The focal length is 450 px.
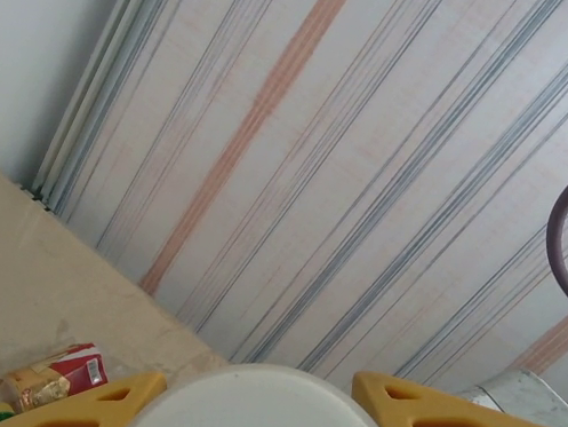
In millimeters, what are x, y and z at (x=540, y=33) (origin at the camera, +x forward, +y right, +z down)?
(567, 311, -218)

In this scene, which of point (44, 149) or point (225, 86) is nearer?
point (225, 86)

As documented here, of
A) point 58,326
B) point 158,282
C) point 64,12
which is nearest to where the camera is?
point 58,326

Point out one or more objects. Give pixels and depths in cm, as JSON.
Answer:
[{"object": "red packet", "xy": [64, 371], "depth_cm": 42.5}]

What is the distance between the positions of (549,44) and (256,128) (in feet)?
1.270

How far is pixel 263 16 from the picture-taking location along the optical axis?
64.1 cm

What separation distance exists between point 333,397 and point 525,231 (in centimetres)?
63.1

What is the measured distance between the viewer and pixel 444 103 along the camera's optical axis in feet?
1.990

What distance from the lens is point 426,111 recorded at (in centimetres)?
61.3

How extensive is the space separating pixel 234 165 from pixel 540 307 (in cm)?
47.7

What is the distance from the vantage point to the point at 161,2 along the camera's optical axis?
67.1 centimetres

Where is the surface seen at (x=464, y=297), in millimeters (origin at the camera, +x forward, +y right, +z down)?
(646, 256, 119)

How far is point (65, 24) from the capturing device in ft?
2.208

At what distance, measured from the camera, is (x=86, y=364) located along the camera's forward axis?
1.451ft

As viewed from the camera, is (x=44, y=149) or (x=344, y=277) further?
(x=44, y=149)

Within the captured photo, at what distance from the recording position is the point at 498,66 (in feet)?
1.916

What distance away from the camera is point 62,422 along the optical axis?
0.068 meters

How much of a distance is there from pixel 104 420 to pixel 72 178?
31.02 inches
